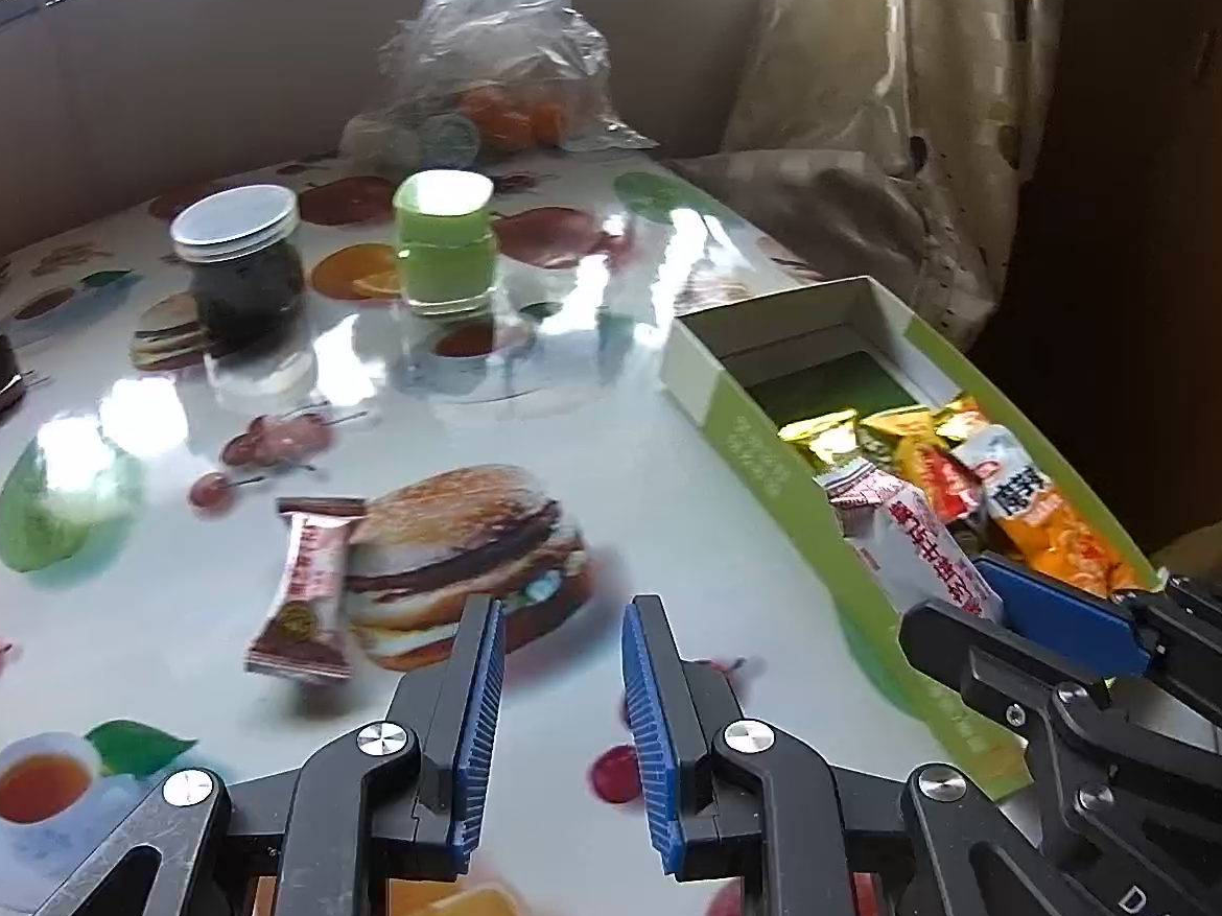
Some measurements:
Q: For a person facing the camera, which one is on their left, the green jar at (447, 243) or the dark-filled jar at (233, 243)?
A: the green jar
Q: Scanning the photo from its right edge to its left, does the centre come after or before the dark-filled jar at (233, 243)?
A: before
